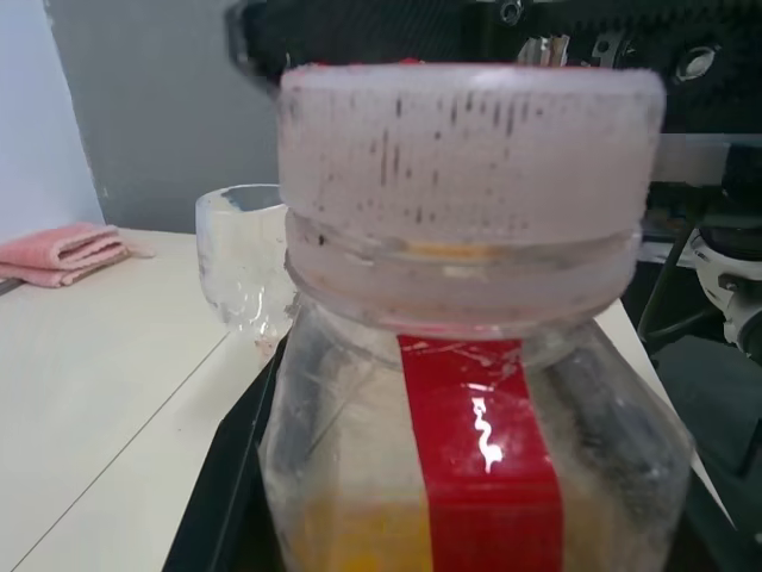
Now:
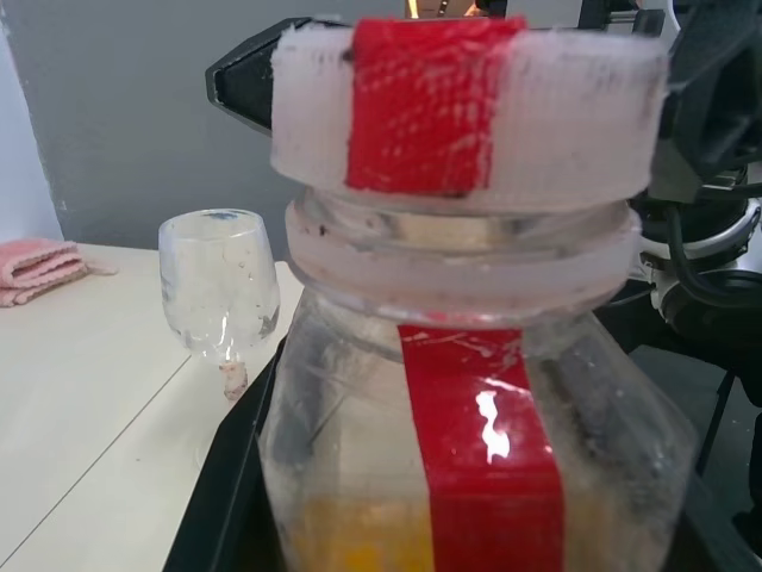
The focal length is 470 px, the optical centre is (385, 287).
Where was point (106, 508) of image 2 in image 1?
[150, 476]
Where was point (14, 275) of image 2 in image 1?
[61, 258]
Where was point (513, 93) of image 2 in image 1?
moved
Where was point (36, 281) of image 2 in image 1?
[80, 264]
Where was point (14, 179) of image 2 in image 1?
[59, 166]
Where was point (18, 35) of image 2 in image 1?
[60, 26]
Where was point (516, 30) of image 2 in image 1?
moved
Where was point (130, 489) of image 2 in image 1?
[171, 459]
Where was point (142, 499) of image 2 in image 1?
[183, 469]
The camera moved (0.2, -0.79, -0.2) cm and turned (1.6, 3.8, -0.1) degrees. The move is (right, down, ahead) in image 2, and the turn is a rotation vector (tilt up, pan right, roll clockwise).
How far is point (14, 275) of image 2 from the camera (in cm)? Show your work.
Same point in image 1: (61, 258)
Lens distortion: too large to triangulate
Estimated depth: about 53.6 cm
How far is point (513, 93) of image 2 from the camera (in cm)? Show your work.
Same point in image 1: it moved, so can't triangulate
Estimated depth: about 5.5 cm
